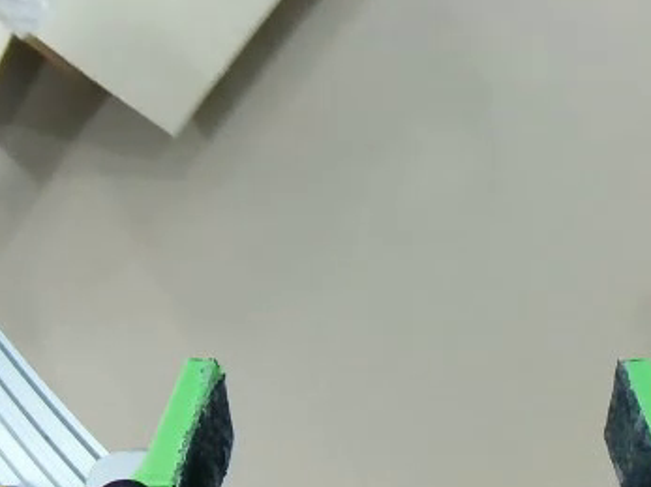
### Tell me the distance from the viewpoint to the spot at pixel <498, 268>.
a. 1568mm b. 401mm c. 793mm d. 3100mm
b.

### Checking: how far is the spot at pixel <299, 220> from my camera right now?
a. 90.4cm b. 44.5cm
b.

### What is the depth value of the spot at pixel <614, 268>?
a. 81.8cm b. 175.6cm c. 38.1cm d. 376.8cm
c.

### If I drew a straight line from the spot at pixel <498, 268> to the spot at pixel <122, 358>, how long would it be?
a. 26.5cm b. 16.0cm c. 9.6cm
a.

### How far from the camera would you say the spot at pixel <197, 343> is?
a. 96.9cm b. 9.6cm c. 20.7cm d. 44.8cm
d.

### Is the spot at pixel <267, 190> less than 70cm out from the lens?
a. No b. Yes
b.

